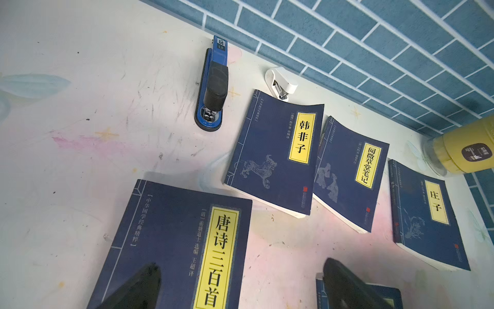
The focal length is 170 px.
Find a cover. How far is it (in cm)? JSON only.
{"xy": [271, 169], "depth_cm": 26.5}
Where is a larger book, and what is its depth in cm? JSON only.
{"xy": [182, 231], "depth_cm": 18.2}
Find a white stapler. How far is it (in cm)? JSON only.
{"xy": [282, 87], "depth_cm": 31.5}
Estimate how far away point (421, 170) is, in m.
0.450
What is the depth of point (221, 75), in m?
0.229
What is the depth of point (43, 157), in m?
0.181
